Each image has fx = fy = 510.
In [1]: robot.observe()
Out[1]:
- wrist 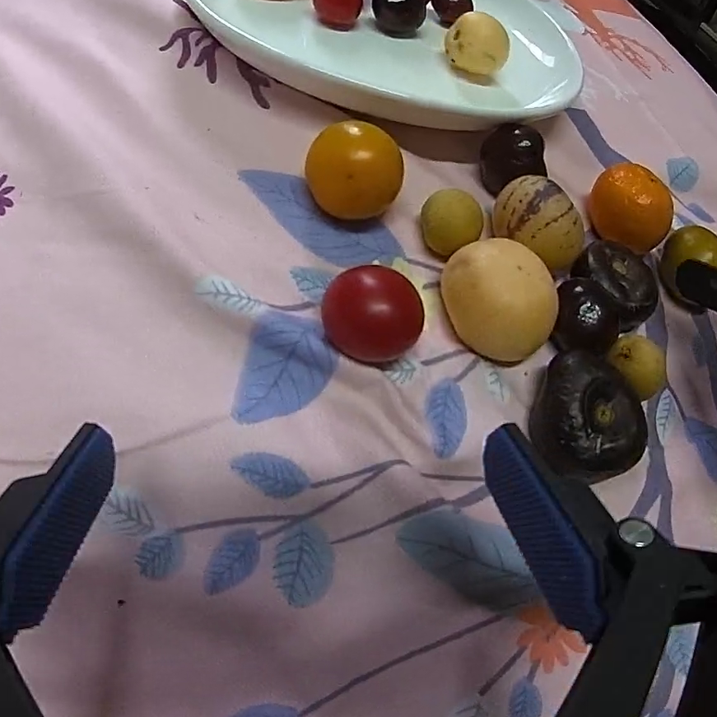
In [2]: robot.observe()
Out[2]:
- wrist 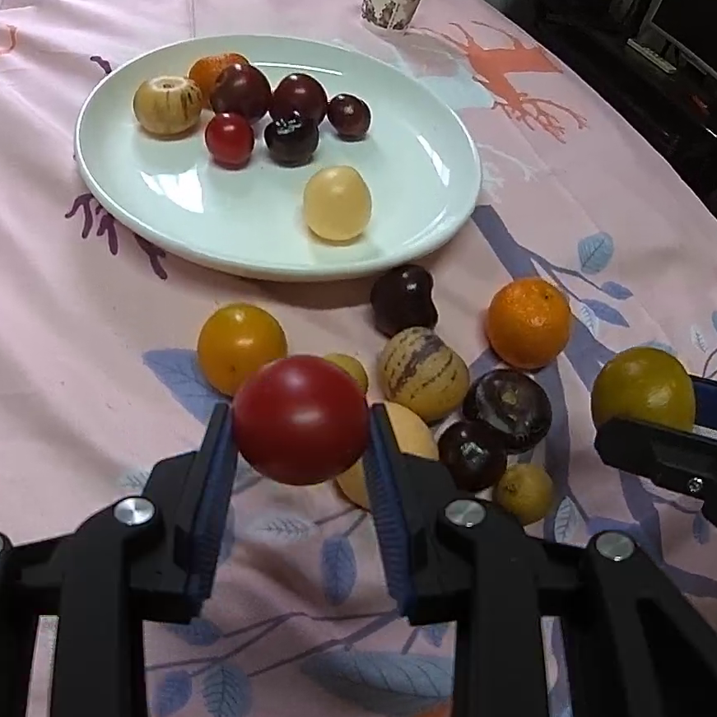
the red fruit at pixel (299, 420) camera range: 0.103 m
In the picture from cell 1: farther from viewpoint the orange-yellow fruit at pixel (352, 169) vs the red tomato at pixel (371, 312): the orange-yellow fruit
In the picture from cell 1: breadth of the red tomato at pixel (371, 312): 0.032 m
